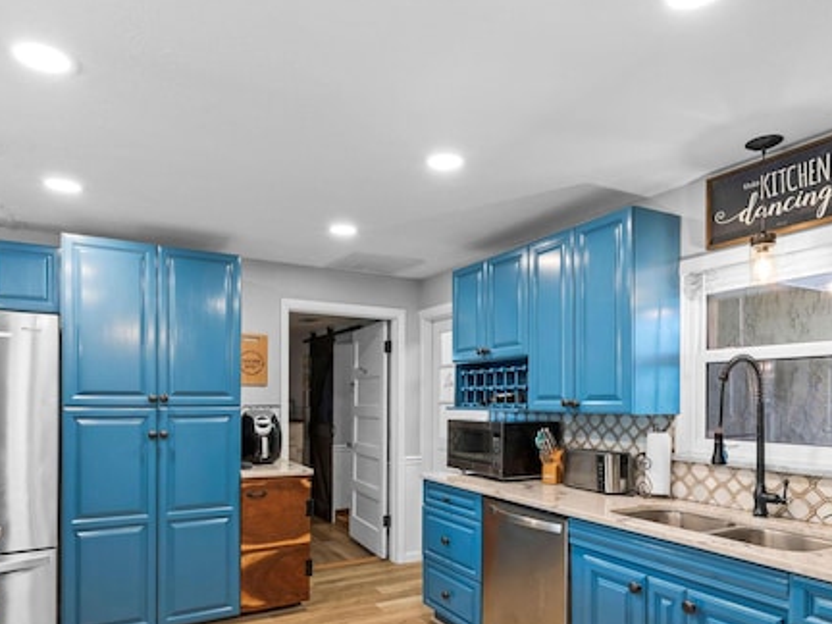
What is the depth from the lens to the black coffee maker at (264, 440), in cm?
398.8
